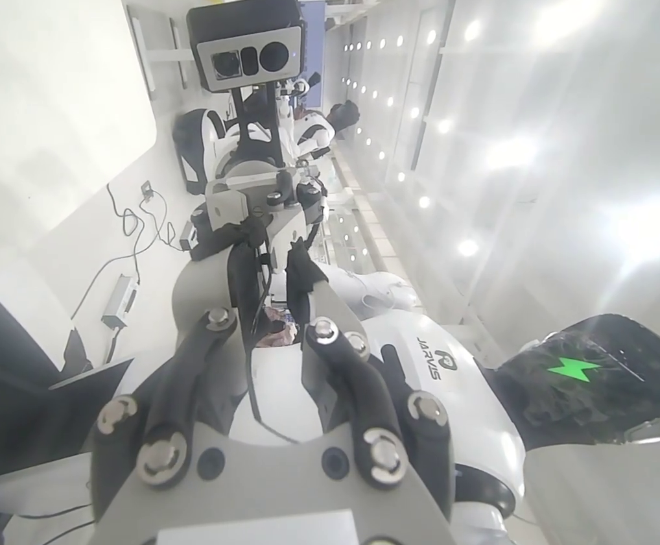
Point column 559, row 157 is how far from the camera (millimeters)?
4062 millimeters
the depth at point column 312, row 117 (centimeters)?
225 centimeters
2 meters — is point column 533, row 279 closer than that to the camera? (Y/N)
N
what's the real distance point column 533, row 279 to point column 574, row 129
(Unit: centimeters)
188 centimeters
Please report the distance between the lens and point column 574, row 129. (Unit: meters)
3.88 meters
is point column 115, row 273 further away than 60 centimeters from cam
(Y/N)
Y
